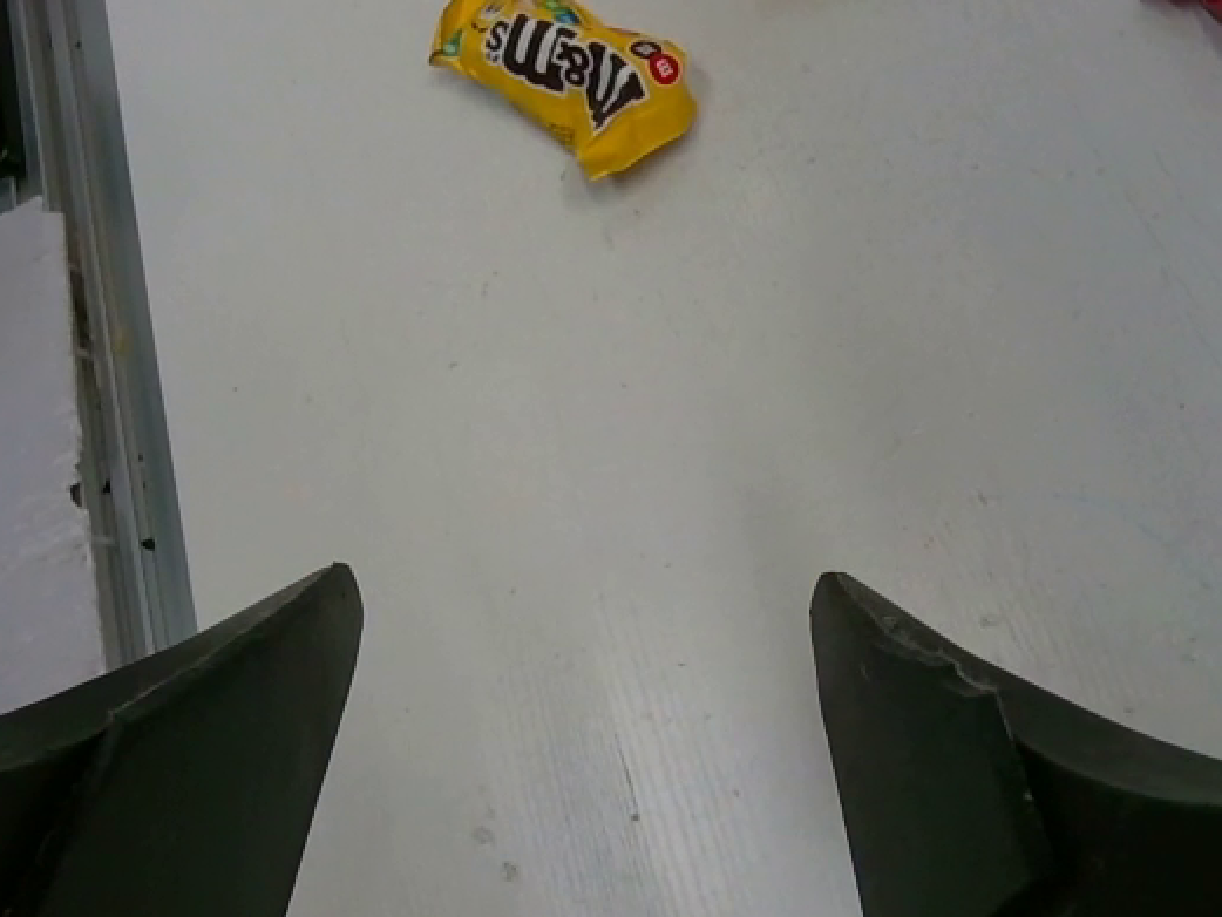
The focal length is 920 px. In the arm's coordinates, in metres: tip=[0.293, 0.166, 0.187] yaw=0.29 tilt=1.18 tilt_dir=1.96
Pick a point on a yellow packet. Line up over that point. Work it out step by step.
Yellow packet: at (603, 85)
Going straight down, the gripper lands at: (724, 681)
Gap right in the picture ≈ -0.035 m
Gap up in the picture ≈ 0.218 m
Picture right, in the arm's axes = (cos(yaw), sin(yaw)) = (cos(0.29), sin(0.29)) = (0.958, 0.286)
Picture up, in the arm's axes = (-sin(yaw), cos(yaw)) = (-0.286, 0.958)
Move = gap right · picture right + gap up · picture up = -0.035 · (0.958, 0.286) + 0.218 · (-0.286, 0.958) = (-0.096, 0.199) m
Goal = tip + move = (0.293, 0.166) + (-0.096, 0.199) = (0.197, 0.365) m
Length of the move = √((-0.096)² + 0.199²) = 0.221 m
Lined up already (within 0.02 m)? 0.221 ≥ 0.02, so no
